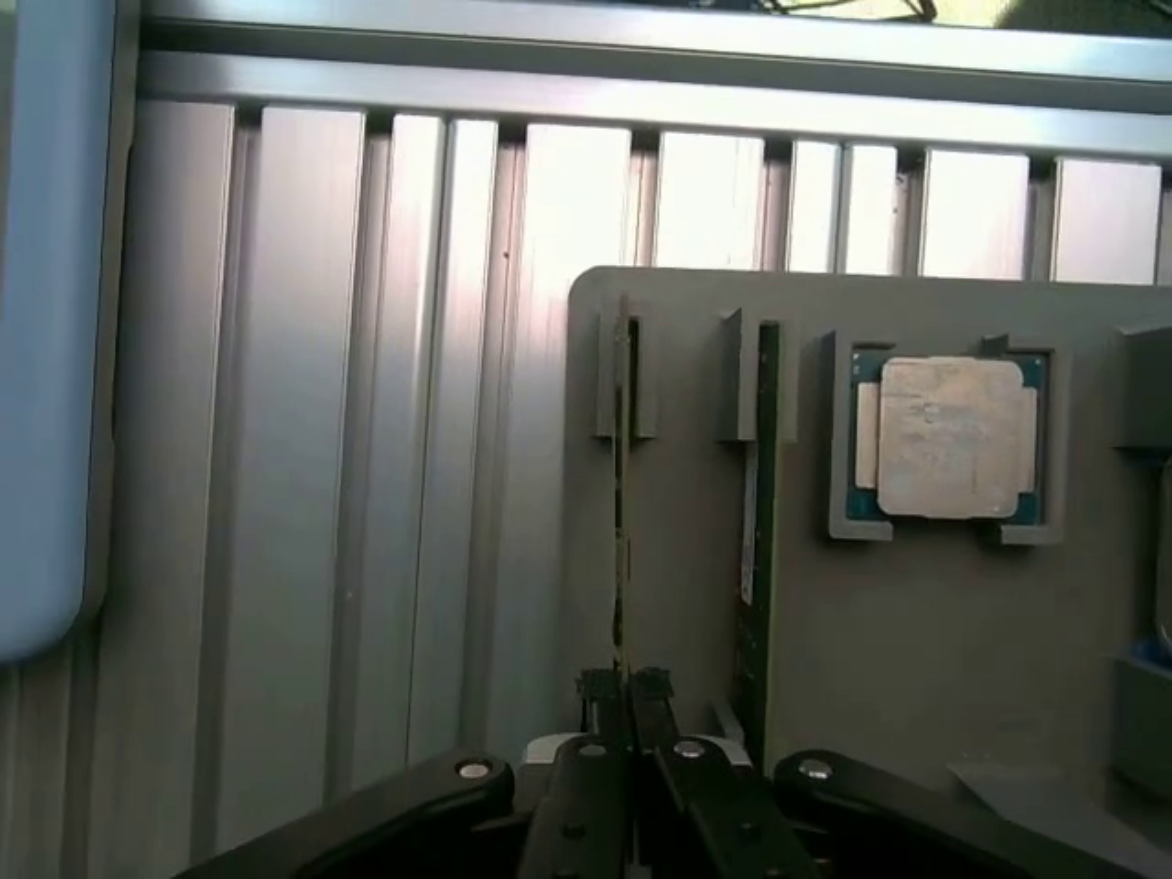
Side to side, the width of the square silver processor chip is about 4.0 cm.
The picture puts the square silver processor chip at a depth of 19.3 cm.
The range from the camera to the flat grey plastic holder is 20.7 cm.
